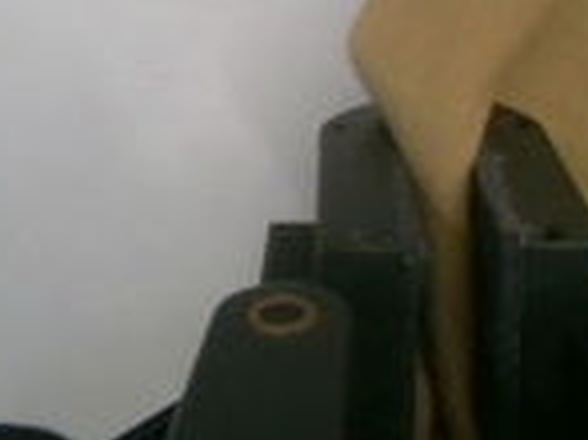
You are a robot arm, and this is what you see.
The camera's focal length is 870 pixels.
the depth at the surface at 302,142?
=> I'd estimate 0.137 m.
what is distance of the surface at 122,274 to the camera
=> Estimated at 0.136 m.
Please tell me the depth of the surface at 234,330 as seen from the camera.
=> It's 0.068 m away.
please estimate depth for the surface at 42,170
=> 0.142 m.
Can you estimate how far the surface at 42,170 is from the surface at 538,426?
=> Looks like 0.095 m.
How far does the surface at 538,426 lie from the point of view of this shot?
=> It's roughly 0.075 m from the lens.
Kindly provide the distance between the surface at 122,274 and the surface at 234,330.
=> Somewhere around 0.072 m.
